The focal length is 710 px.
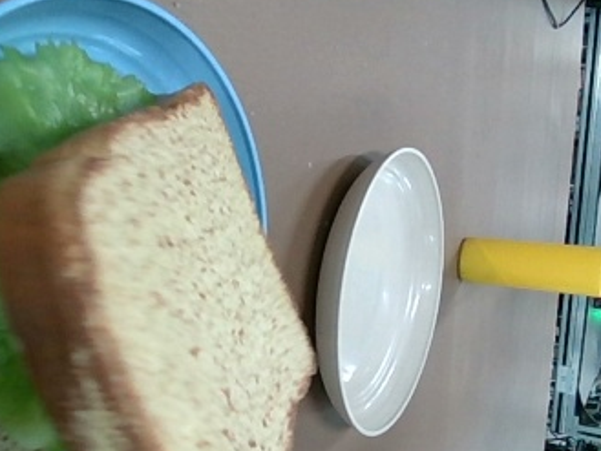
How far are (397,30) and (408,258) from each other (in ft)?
0.583

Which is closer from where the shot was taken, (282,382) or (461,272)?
(282,382)

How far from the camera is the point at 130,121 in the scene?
15.2cm

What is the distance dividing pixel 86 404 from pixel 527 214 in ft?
3.449

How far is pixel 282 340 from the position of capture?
7.44 inches

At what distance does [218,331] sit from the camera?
0.158 metres

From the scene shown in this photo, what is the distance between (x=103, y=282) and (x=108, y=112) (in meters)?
0.086

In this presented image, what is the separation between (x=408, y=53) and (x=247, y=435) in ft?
1.502

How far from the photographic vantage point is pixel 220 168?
180 millimetres

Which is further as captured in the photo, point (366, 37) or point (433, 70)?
point (433, 70)

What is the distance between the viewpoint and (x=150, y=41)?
0.266m

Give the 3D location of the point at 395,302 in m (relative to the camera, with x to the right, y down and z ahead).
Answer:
(0.075, 0.061, 0.568)

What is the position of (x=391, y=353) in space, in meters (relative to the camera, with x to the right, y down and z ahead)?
(0.071, 0.101, 0.564)

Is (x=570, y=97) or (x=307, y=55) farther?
(x=570, y=97)

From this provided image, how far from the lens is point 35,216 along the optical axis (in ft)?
0.404

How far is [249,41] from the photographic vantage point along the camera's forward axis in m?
0.359

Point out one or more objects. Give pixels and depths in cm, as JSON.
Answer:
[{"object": "green lettuce leaf", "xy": [4, 136], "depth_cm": 18.7}]

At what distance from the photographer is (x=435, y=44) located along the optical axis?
0.626m
